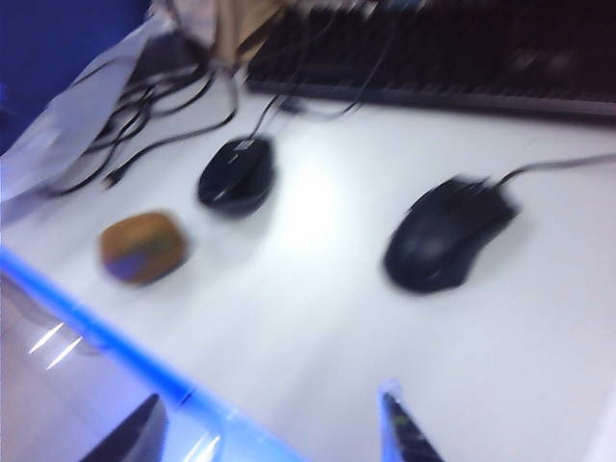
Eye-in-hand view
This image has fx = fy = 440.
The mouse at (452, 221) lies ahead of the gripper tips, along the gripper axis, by 22.1 centimeters.
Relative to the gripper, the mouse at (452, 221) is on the right.
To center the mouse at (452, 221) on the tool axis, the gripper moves 10.8 centimeters to the right and 8.4 centimeters down.
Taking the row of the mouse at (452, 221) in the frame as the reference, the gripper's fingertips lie below it.
